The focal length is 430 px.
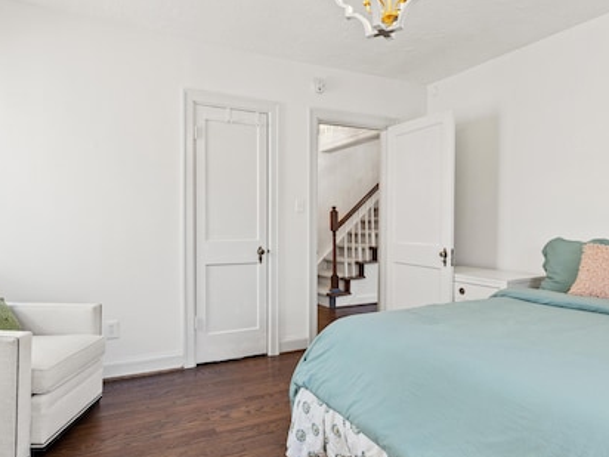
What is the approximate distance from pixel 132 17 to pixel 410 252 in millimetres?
2822

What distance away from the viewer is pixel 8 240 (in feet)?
8.83

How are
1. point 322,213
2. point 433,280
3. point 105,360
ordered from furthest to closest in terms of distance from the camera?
1. point 322,213
2. point 433,280
3. point 105,360

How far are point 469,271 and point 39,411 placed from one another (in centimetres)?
299

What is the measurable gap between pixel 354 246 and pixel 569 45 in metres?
3.49

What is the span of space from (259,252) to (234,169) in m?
0.71

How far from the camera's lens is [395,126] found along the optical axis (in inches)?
154

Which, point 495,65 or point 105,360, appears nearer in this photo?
point 105,360

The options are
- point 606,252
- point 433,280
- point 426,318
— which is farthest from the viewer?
point 433,280

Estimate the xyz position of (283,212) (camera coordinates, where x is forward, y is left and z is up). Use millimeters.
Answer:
(3624, 186, 141)

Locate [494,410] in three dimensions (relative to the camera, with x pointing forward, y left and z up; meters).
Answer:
(1.24, -0.54, -0.51)

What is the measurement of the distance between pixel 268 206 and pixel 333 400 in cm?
202

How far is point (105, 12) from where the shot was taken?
2.80 m

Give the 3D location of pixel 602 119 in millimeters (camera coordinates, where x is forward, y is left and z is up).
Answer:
(2911, -1992, 736)

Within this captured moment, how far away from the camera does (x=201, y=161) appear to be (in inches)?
129

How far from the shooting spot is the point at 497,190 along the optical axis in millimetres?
3667

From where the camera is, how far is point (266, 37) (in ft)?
10.4

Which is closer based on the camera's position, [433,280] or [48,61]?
[48,61]

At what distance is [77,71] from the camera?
113 inches

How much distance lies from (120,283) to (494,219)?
3044 millimetres

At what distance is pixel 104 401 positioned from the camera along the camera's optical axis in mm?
2655

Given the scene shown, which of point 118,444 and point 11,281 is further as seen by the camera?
point 11,281

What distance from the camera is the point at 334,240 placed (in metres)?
5.77
